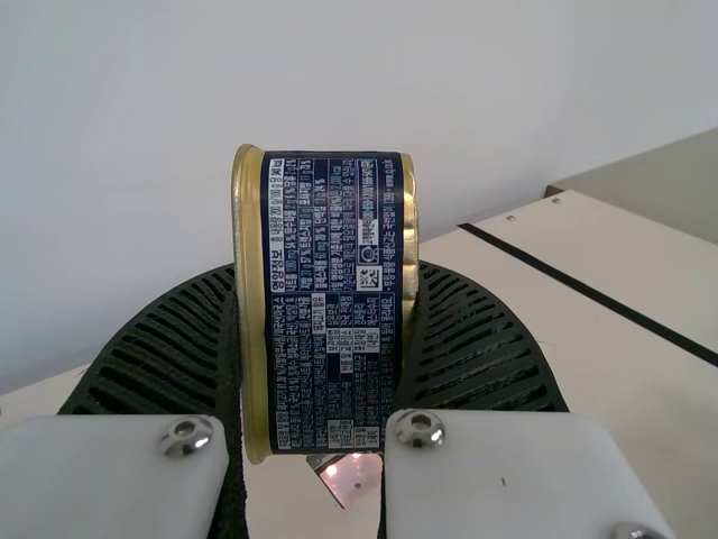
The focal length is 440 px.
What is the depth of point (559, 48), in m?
0.689
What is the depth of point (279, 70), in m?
0.441
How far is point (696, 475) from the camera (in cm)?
36.6
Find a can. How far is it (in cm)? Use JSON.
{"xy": [325, 224], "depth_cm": 10.9}
